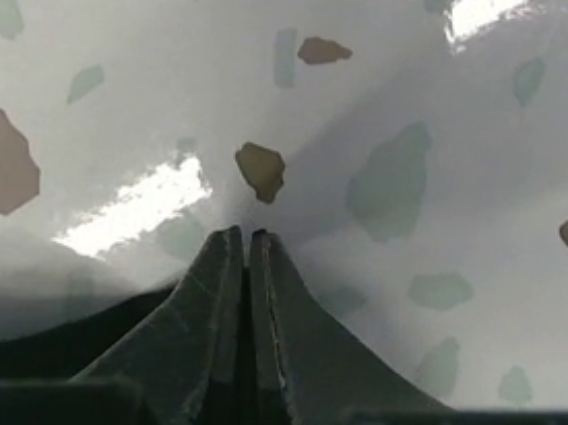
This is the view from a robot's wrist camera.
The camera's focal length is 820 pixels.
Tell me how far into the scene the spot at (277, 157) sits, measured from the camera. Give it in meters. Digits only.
0.148

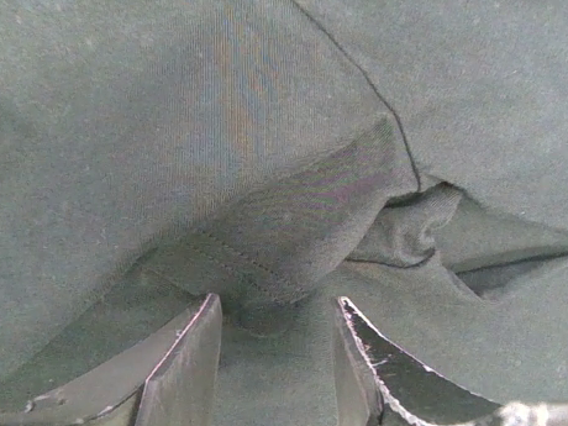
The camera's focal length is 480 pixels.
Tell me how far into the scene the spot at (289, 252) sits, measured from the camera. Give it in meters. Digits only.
0.166

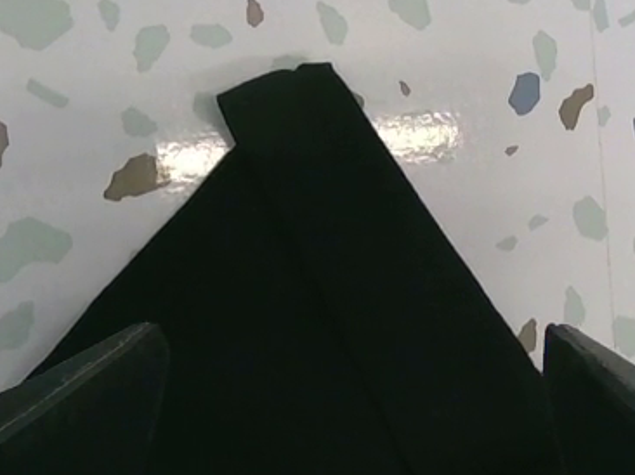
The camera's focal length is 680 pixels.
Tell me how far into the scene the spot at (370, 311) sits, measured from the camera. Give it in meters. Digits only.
0.213

